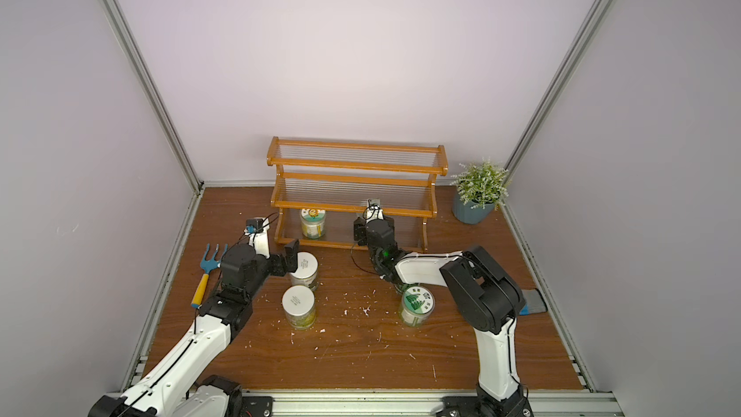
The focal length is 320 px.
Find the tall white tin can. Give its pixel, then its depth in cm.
(298, 301), 82.6 cm
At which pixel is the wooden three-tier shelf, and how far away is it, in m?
(339, 181), 1.022 m
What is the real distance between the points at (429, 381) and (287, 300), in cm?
40.9
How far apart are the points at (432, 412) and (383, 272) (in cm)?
36.1
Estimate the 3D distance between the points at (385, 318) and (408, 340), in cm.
8.2
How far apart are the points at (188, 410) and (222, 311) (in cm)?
17.2
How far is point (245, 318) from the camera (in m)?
0.624
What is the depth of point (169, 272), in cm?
105.6
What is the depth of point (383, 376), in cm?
80.7
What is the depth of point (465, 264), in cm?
60.0
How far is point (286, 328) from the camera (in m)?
0.882
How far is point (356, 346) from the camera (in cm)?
85.4
